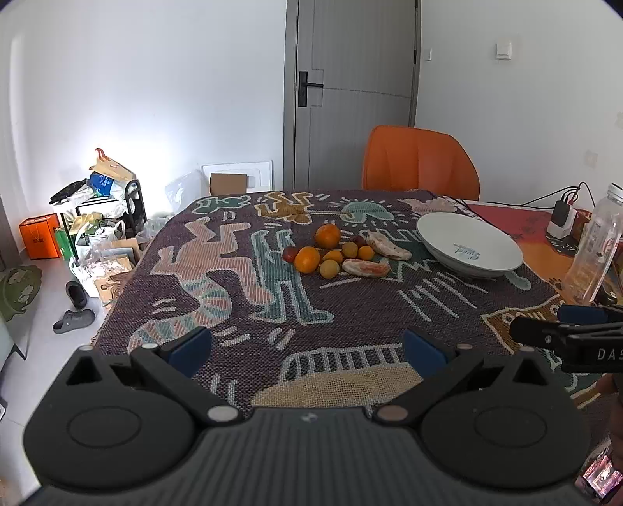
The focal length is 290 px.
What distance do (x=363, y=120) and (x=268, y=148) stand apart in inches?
25.58

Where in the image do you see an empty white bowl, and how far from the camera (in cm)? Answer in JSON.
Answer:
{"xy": [502, 255], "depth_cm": 44.1}

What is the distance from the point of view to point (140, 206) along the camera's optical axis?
1.712 metres

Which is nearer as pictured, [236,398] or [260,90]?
[236,398]

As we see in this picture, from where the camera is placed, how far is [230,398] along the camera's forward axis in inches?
9.21

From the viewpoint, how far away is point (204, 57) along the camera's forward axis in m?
1.360

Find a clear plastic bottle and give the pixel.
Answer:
(592, 249)

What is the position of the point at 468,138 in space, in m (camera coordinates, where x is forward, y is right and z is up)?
(1.243, 0.824, 0.627)

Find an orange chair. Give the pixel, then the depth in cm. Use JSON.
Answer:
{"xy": [419, 164], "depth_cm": 96.7}

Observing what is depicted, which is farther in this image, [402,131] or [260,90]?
[260,90]

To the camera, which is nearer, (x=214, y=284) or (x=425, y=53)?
(x=214, y=284)

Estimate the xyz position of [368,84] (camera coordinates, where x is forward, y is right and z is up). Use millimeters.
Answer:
(1594, 378, 1130)

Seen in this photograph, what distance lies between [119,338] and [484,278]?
1.708 ft

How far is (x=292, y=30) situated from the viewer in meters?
1.344

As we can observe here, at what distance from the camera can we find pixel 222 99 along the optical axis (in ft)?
5.013

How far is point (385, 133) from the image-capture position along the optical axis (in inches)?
35.67

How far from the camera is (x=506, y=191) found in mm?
1043

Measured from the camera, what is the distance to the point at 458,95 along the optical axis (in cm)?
123.6

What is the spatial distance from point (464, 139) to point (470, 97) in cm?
23.7

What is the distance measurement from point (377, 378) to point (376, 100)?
1.855m
